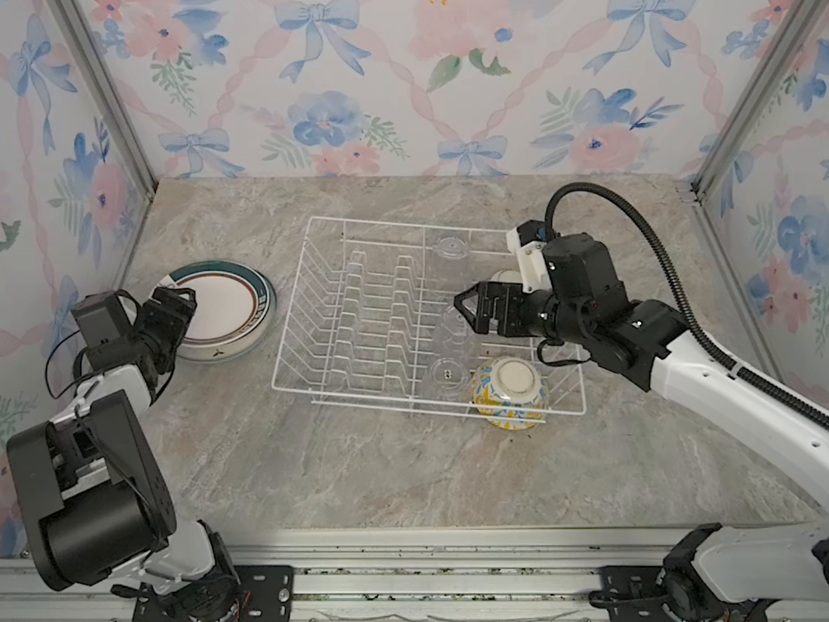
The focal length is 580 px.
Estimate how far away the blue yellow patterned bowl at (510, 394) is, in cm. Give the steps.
True span ~ 11.3 cm
Edges: (510, 355), (510, 432)
Apparent span = 432 - 355 = 77 px
Distance = focal length * true span / apparent span = 580 * 11.3 / 77 = 85.1 cm
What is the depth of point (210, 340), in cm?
92.0
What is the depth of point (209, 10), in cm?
96.5
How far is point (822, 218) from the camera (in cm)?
92.1
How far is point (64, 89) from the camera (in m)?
0.97
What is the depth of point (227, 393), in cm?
93.8
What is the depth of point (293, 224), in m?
1.17
